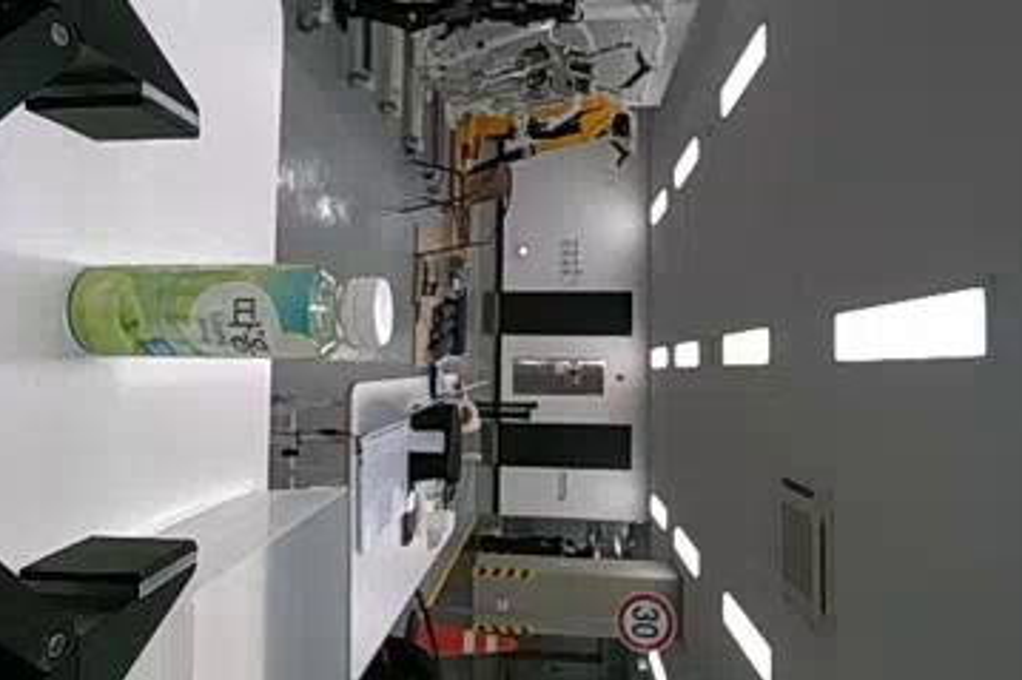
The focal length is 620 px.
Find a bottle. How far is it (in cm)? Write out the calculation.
Location: (237, 311)
Endpoints: (69, 311), (391, 311)
Apparent size = 391 - 69 = 322 px
Physical size: about 17.8 cm
Distance = focal length * physical size / apparent size = 620 * 17.8 / 322 = 34.3 cm
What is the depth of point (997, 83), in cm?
228.4
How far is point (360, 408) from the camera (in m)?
1.25
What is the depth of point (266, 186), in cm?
57.2
